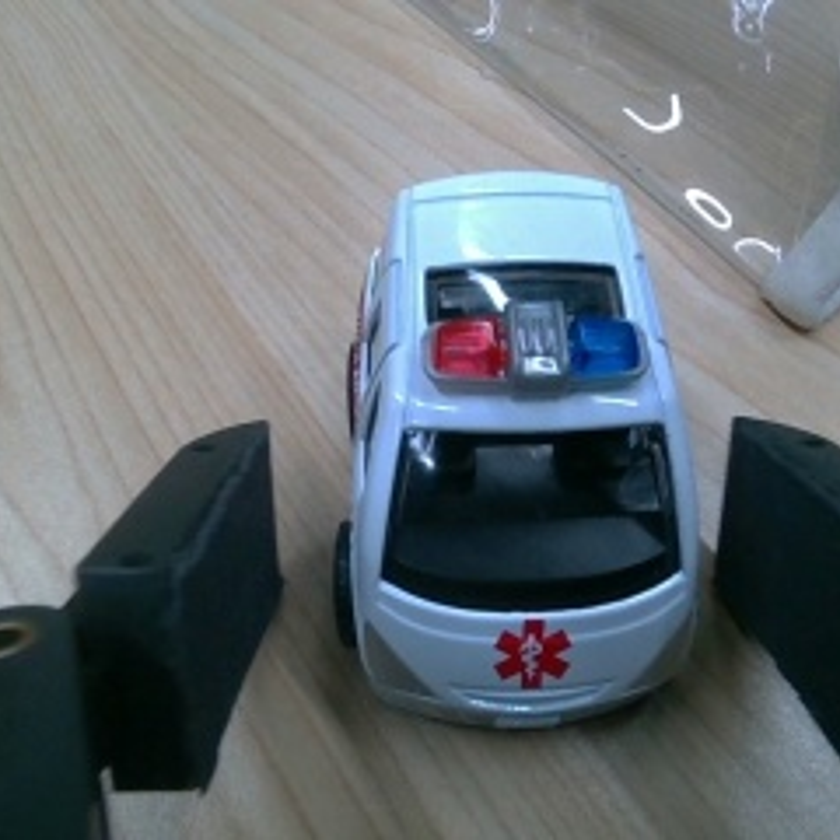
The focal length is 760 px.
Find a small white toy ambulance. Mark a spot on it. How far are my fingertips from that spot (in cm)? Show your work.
Where the fingertips would meet: at (496, 464), depth ≈ 11.2 cm
Small white toy ambulance: at (516, 544), depth ≈ 8.8 cm
Ahead = object depth - fingertip depth = 8.8 - 11.2 = -2.4 cm
Right of the fingertips ≈ 0.0 cm
Down from the fingertips ≈ 0.8 cm
Straight-line distance = √(ahead² + right² + down²) = √((-2.4)² + 0.0² + 0.8²) = 2.5 cm
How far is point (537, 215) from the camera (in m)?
0.087
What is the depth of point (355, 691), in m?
0.100
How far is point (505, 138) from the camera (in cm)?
15.3
